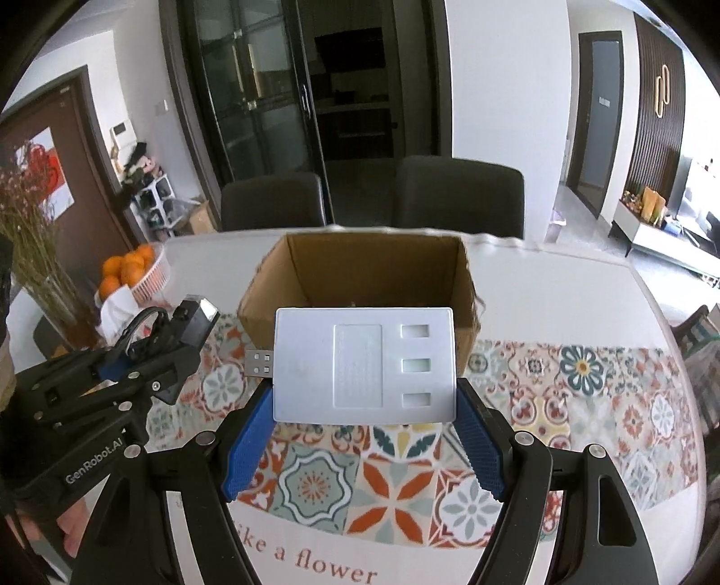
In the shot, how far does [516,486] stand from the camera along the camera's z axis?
5.2cm

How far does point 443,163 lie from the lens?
671 millimetres

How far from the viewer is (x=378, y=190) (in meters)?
2.48

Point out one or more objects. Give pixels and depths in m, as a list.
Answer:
- patterned tile mat (585,406): 0.287 m
- USB plug (260,364): 0.110 m

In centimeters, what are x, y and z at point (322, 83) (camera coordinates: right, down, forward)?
(-48.2, -264.6, 241.9)

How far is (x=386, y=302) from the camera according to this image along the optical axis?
41.8 cm

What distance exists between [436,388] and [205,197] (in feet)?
6.83

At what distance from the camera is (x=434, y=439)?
303mm

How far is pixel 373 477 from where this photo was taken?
280 millimetres

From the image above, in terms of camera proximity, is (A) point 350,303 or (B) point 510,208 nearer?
(A) point 350,303

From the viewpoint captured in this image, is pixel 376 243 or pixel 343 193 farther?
pixel 343 193

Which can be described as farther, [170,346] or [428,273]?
[428,273]

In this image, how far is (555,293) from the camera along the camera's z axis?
440 millimetres

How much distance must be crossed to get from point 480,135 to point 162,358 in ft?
4.70

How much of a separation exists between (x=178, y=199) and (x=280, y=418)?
2.06 m

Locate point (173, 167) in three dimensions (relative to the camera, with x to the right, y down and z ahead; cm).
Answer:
(-135.8, -101.6, 143.6)

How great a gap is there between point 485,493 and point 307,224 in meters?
0.70

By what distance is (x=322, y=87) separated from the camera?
2461 millimetres
